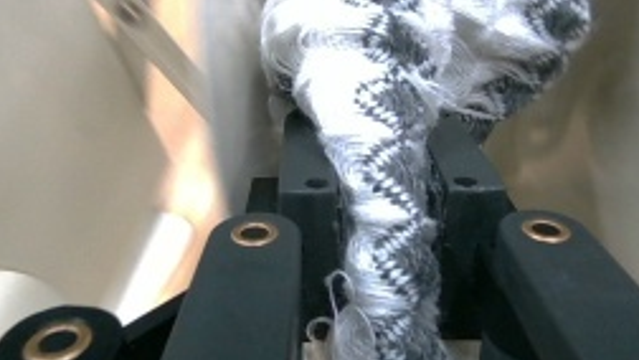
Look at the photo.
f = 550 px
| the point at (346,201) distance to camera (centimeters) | 8.4 |
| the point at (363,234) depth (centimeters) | 8.2 |
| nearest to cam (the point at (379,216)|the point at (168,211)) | point at (379,216) |
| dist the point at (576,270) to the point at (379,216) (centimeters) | 2.8 |
